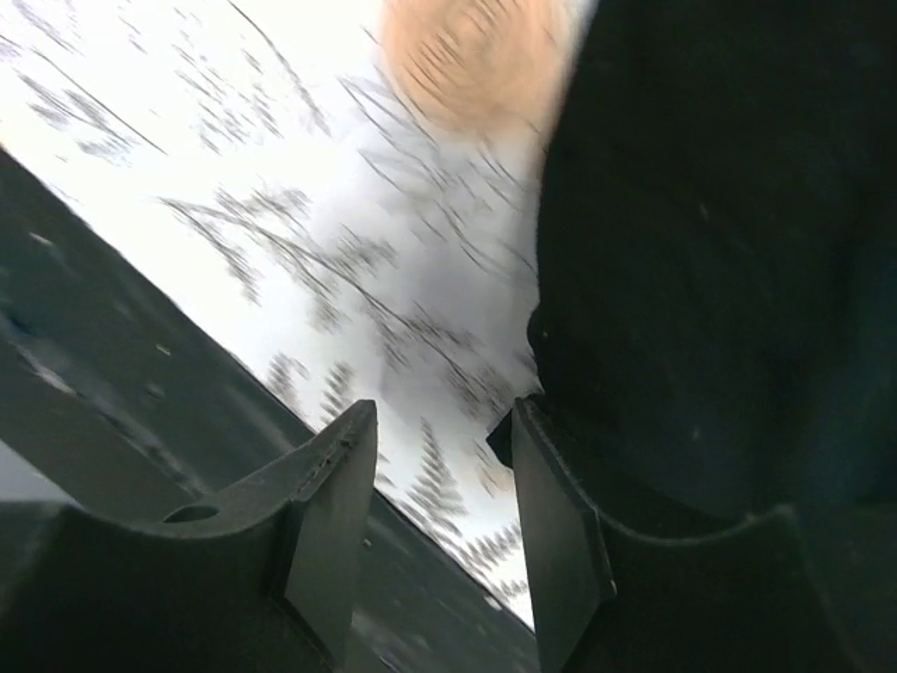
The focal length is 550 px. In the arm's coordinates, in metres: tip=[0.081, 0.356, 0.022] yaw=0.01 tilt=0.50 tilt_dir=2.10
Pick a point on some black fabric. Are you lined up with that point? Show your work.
Black fabric: pixel (715, 321)
Spot straight below the gripper: (452, 397)
Error right in the image: about 0.063 m
Error up in the image: about 0.030 m
Image right, in the arm's axes = (cos(yaw), sin(yaw)) = (cos(0.01), sin(0.01)) = (1.000, 0.010)
Image up, in the arm's axes = (-sin(yaw), cos(yaw)) = (-0.010, 1.000)
Move = error right * image right + error up * image up = 0.063 * (1.000, 0.010) + 0.030 * (-0.010, 1.000) = (0.063, 0.031) m
Goal = tip + move = (0.081, 0.356) + (0.063, 0.031) = (0.144, 0.387) m
Distance to move = sqrt(0.063^2 + 0.031^2) = 0.070 m
Lined up (within 0.02 m)? 0.070 >= 0.02, so no
